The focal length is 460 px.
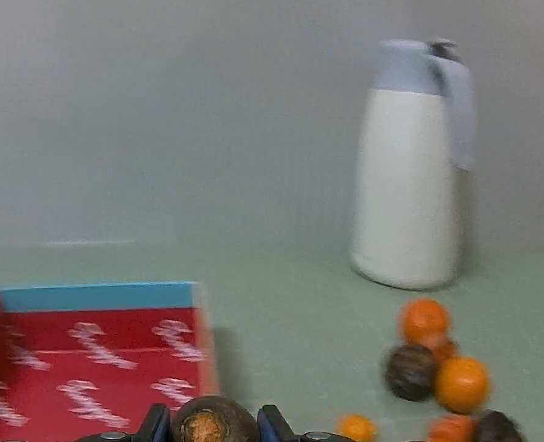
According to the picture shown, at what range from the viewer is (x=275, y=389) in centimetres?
29.9

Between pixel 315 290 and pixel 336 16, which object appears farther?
pixel 336 16

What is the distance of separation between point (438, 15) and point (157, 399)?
0.540 m

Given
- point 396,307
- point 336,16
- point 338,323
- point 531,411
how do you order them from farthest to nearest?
point 336,16, point 396,307, point 338,323, point 531,411

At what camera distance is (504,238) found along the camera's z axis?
24.02 inches

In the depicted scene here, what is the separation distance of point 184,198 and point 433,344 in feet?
1.089

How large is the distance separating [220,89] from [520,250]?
0.480m

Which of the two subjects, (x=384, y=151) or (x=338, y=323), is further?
(x=384, y=151)

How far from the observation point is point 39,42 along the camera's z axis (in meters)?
0.462

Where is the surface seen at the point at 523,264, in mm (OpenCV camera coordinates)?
(353, 45, 571)

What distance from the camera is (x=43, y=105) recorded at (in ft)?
1.581

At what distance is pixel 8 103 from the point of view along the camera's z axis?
1.552 feet

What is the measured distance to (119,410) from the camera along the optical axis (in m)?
0.260

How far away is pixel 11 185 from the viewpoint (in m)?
0.497

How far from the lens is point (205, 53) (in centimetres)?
49.7

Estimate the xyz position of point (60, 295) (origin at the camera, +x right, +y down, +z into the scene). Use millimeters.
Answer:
(-156, 52, 311)

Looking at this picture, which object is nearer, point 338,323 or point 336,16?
point 338,323

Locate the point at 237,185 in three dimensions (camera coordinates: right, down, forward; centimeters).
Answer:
(-4.0, -4.2, 54.0)

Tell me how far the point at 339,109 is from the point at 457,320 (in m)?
0.274

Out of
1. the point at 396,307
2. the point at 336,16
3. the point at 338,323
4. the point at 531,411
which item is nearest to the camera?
the point at 531,411

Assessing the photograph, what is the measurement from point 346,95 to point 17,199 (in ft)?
1.363

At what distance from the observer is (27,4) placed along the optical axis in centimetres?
44.8

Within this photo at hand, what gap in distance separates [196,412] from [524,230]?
2.091 ft
